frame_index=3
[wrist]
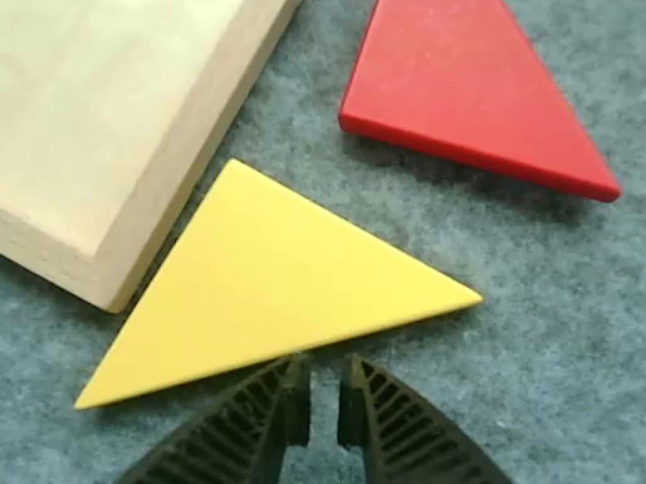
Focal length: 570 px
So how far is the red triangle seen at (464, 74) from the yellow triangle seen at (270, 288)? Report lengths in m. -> 0.07 m.
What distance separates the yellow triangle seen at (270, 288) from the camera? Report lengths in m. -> 0.13 m.
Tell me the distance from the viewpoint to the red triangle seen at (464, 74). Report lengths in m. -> 0.13 m.
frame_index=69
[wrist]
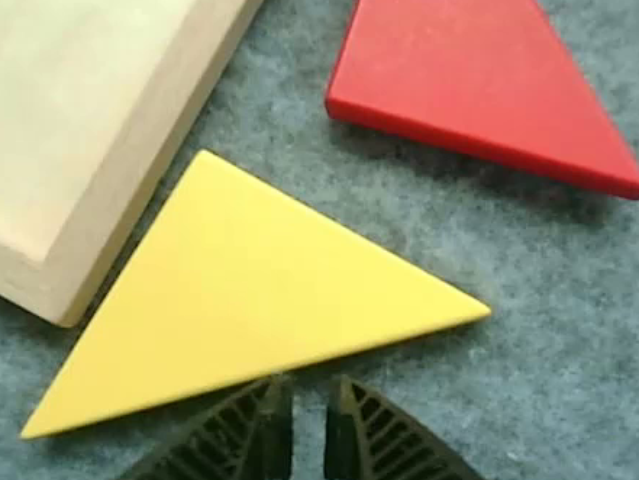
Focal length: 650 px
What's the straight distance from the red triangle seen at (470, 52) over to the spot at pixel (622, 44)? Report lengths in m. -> 0.04 m.
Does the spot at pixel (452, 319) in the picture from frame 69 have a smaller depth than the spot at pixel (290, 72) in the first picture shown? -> Yes.
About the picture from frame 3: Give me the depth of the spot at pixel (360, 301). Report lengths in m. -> 0.13 m.
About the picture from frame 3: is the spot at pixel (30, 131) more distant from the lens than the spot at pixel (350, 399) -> Yes.
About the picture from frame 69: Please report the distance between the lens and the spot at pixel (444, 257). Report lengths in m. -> 0.14 m.
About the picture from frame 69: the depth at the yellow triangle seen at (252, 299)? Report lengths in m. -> 0.13 m.
